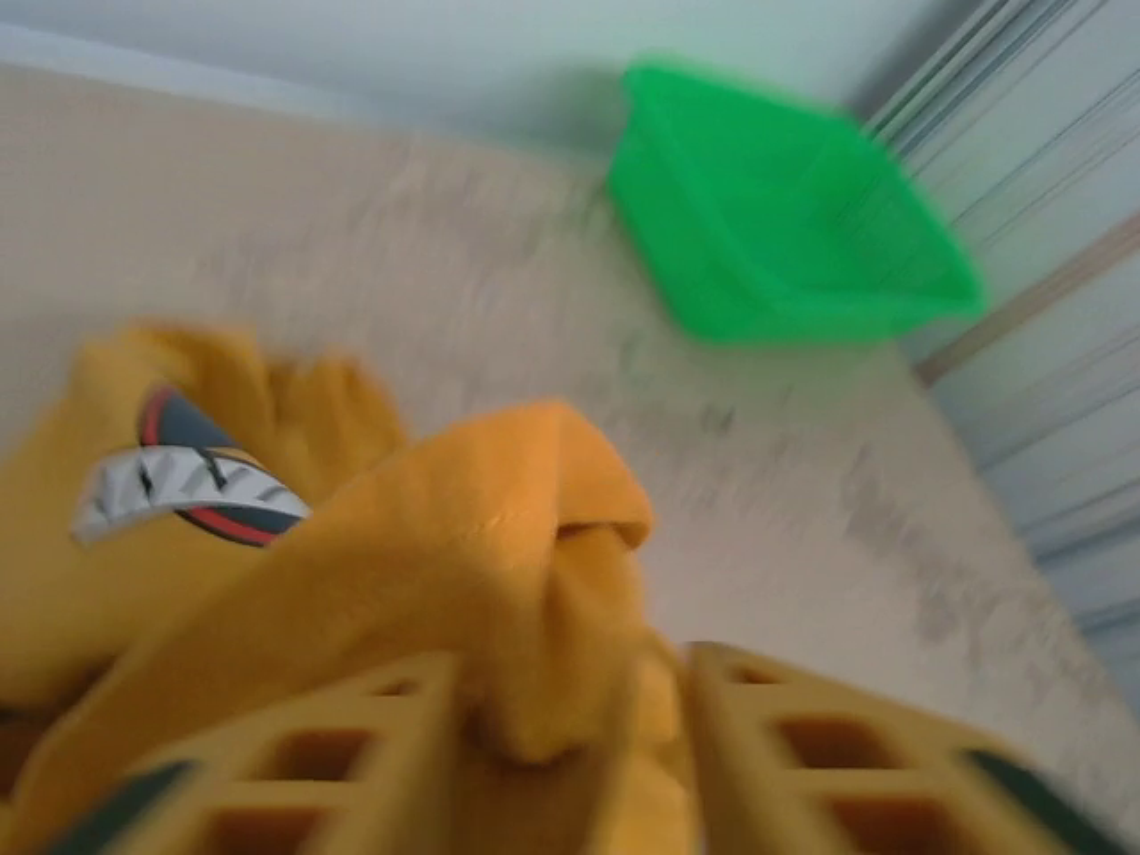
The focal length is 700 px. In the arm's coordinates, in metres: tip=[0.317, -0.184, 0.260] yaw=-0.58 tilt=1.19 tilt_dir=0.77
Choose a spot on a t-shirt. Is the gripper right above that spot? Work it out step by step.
T-shirt: pixel (481, 535)
Spot straight below the gripper: (529, 700)
Offset right in the picture ≈ -0.013 m
Offset up in the picture ≈ 0.019 m
Picture right, in the arm's axes = (cos(yaw), sin(yaw)) = (cos(-0.58), sin(-0.58)) = (0.836, -0.548)
Picture up, in the arm's axes = (-sin(yaw), cos(yaw)) = (0.548, 0.836)
Move = offset right · picture right + offset up · picture up = -0.013 · (0.836, -0.548) + 0.019 · (0.548, 0.836) = (0.000, 0.023) m
Target = tip + move = (0.317, -0.184) + (0.000, 0.023) = (0.317, -0.161) m
Distance to move = √(0.000² + 0.023²) = 0.023 m
Lined up (within 0.02 m)? 0.023 ≥ 0.02, so no
